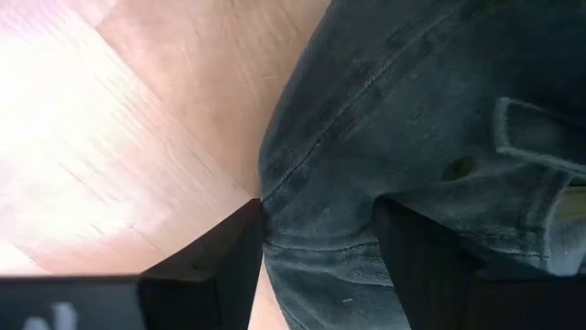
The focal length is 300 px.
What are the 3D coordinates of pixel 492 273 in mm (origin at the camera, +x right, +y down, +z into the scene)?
(38, 21, 57)

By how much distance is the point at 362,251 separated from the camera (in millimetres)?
109

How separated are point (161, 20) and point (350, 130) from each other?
6.5 centimetres

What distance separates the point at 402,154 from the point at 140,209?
9.4cm

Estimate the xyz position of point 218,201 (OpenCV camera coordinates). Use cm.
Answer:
(-2.7, 1.3, 10.8)

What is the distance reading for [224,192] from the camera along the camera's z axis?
0.11 meters

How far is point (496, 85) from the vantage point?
0.09 meters

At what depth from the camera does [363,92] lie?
0.09 meters

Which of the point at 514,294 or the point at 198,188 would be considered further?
the point at 198,188

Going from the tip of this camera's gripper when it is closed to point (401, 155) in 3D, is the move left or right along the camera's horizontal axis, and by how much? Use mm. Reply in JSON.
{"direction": "right", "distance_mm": 25}

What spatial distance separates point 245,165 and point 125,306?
0.07 metres

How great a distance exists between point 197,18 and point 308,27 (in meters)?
0.03

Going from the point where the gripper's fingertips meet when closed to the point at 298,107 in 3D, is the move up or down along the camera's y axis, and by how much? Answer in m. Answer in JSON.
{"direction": "up", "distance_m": 0.037}

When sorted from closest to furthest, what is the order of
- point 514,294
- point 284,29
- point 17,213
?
point 514,294
point 284,29
point 17,213

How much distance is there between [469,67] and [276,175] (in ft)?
0.22

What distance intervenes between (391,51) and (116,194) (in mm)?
103

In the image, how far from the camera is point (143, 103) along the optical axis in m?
0.09

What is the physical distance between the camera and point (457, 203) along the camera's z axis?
10.1 cm

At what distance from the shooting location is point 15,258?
11.5 cm

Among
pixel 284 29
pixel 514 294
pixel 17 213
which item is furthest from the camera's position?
pixel 17 213

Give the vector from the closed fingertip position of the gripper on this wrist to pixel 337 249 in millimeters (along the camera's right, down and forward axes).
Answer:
(6, 12, 0)

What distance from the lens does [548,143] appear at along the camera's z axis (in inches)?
3.61

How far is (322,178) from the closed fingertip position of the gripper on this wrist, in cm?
1.6

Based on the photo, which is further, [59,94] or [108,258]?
[108,258]

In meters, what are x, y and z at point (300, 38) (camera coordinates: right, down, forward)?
(0.002, -0.038, 0.087)

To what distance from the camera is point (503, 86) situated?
0.09 metres
